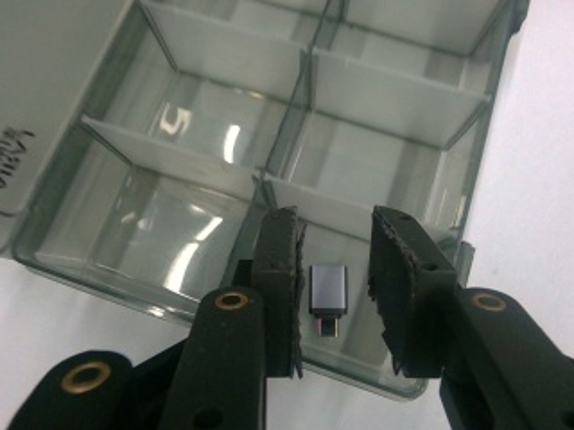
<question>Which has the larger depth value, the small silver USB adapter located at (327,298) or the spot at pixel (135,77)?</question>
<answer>the spot at pixel (135,77)</answer>
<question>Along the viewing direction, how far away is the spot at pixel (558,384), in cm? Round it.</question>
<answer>roughly 5 centimetres</answer>
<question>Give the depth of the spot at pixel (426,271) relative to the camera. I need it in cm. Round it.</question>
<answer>roughly 7 centimetres</answer>
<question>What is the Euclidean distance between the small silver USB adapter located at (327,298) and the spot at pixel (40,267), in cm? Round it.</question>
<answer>roughly 10 centimetres</answer>
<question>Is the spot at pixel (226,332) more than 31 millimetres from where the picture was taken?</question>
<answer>yes</answer>
